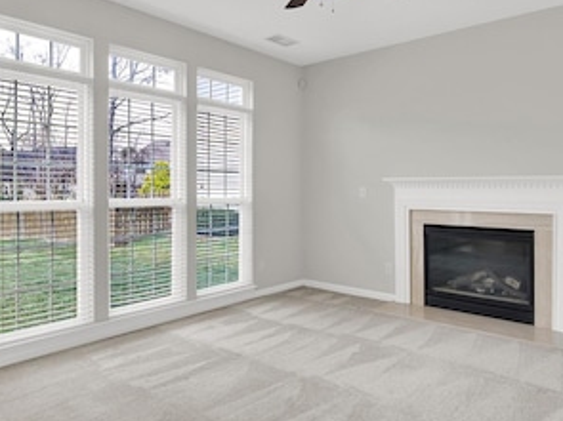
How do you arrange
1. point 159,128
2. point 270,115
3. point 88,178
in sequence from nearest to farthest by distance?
point 88,178 < point 159,128 < point 270,115

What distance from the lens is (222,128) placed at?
5.08 m

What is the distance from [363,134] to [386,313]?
208 cm

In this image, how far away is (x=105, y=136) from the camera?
3.68 metres

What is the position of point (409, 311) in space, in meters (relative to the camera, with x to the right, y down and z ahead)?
(1.23, 1.02, 4.98)

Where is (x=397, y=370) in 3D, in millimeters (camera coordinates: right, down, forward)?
(769, 1122, 3432)

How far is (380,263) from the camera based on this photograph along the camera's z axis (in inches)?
218

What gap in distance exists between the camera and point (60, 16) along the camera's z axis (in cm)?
334

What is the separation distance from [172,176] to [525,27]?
3.57 meters

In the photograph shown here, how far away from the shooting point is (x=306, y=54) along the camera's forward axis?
5568 millimetres

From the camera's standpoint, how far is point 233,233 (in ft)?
17.3

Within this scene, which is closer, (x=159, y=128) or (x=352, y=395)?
(x=352, y=395)

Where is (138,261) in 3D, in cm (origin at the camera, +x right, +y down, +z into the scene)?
(-136, 48, 413)

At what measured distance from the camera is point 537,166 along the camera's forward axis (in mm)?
4630

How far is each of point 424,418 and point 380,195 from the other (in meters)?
3.10

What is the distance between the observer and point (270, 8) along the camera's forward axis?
4072 millimetres

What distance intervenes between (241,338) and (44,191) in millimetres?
2021

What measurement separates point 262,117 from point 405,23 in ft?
5.87

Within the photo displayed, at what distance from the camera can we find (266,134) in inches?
219

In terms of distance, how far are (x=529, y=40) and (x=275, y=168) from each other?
110 inches

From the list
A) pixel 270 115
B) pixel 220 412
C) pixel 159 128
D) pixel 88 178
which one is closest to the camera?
pixel 220 412

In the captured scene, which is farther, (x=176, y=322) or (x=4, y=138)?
(x=176, y=322)
